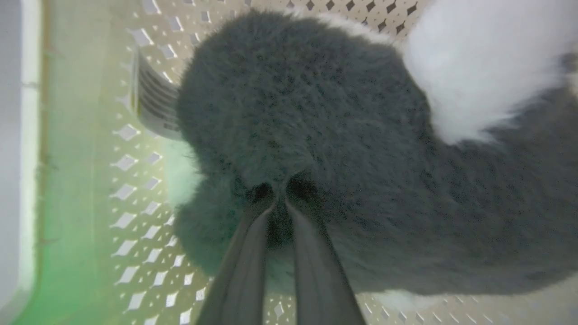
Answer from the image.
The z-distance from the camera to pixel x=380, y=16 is 0.147 m.
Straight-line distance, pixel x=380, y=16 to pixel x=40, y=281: 0.211 m.
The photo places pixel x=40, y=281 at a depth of 0.062 m.
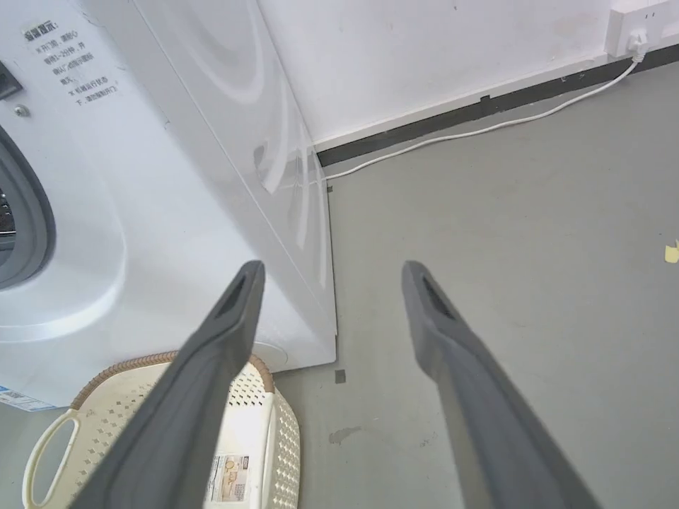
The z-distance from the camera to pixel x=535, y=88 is 0.742 m.
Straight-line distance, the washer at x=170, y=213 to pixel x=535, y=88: 0.794 m.
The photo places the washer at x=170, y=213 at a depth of 0.276 m.
